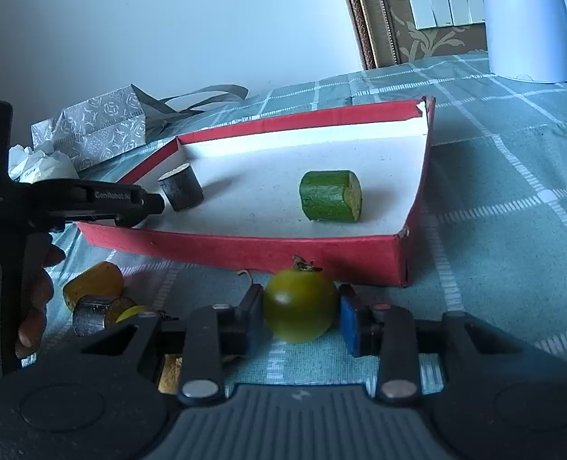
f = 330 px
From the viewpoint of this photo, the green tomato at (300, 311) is 12.7 centimeters away.
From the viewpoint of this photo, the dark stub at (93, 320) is 17.4 centimeters away.
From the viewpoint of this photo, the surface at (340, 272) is 17.6 centimeters away.
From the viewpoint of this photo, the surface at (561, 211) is 16.3 centimeters away.
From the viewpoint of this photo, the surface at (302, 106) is 47.2 centimeters away.
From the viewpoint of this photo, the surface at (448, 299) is 15.2 centimeters away.
